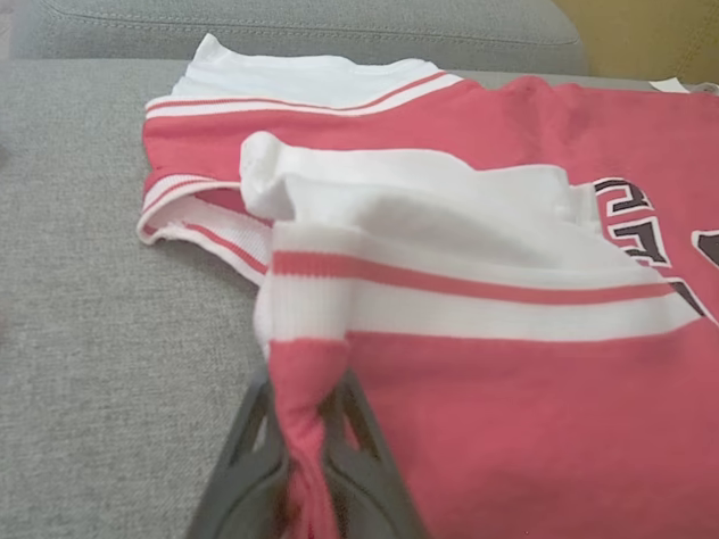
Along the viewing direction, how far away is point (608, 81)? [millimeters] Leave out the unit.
393
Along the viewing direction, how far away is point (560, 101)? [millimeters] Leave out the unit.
297
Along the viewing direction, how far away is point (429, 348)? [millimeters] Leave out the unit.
124
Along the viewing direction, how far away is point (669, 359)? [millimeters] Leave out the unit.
150
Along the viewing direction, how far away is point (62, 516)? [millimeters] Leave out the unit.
111
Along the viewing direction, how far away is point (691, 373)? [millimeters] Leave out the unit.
149
